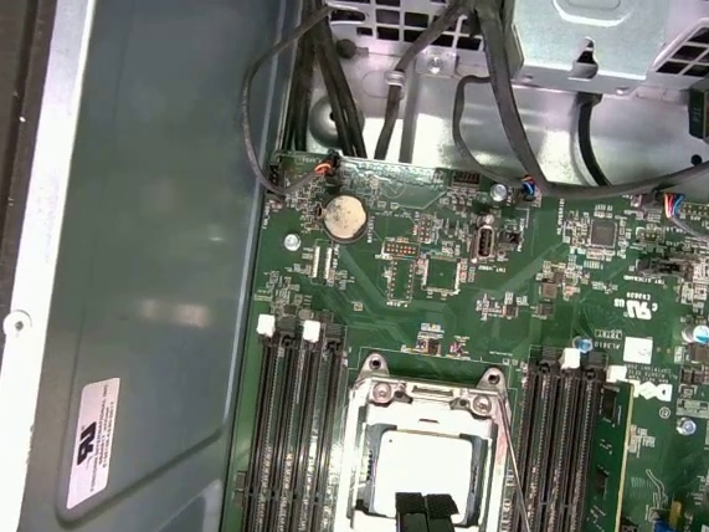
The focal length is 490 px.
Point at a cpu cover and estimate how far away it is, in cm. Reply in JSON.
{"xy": [425, 395], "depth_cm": 22.5}
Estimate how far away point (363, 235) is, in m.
0.234
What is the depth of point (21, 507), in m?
0.085
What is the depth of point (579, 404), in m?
0.225
